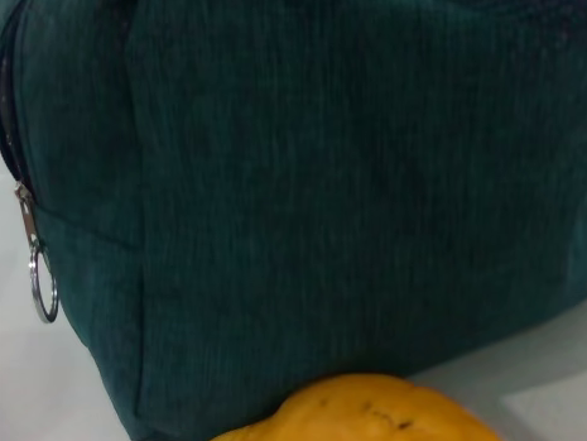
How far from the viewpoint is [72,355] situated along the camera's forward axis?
348 mm

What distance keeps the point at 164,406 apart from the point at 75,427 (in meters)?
0.061

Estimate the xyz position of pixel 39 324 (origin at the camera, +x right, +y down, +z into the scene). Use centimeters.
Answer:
(-11.9, 4.9, 37.3)

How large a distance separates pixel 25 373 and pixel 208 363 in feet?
0.400

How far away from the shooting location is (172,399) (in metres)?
0.262

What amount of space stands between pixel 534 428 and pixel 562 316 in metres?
0.072

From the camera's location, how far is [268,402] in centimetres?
26.7

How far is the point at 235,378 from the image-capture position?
25.9 cm

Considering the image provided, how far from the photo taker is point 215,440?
0.274 meters

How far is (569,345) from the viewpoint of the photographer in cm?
31.1

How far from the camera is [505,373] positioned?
0.985 ft

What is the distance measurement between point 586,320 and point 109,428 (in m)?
0.202

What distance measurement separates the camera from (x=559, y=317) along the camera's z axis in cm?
32.9

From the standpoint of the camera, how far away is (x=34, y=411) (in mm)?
317

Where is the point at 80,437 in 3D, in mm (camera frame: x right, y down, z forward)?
(-81, 82, 300)

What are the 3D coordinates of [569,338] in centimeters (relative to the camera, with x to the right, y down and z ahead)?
(11.6, 4.9, 31.6)
